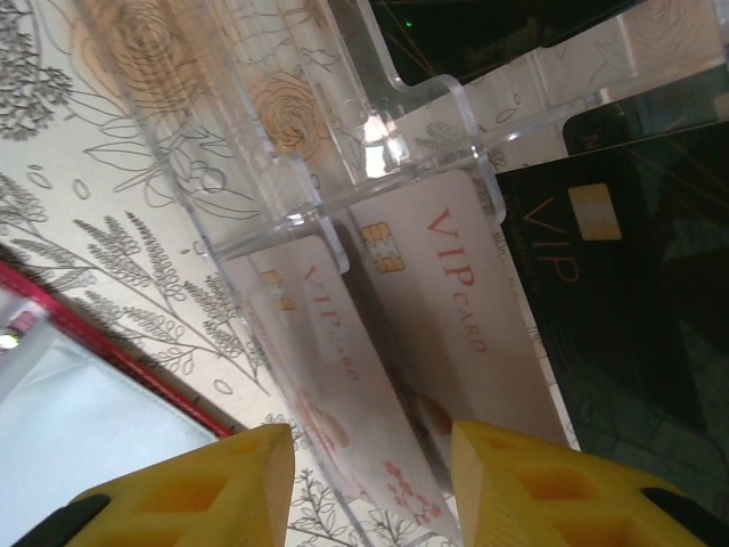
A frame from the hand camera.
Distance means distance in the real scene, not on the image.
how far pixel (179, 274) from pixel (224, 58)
Roughly 6.4 cm in a straight line.
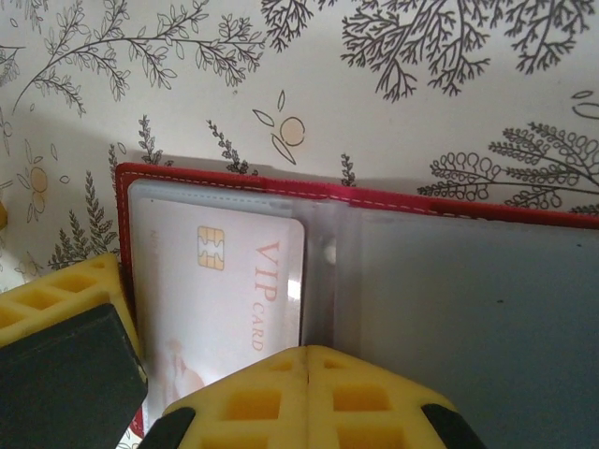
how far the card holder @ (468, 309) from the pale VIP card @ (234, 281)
Roughly 5.8 cm in a straight line.
